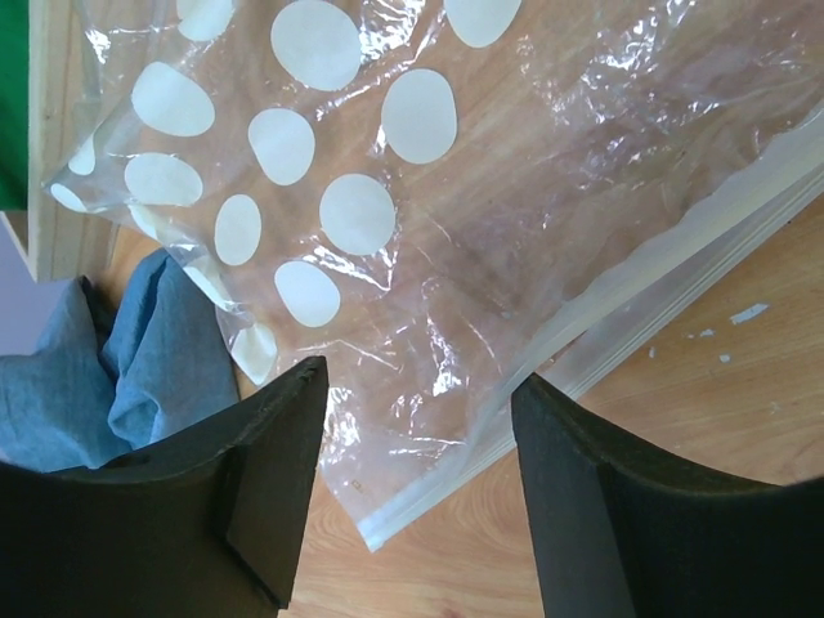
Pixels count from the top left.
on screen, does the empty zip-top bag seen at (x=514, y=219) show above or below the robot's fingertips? Above
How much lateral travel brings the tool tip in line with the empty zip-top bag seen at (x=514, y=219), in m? Right: 0.029 meters
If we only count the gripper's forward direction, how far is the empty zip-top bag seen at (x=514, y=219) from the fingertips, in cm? 4.0 centimeters
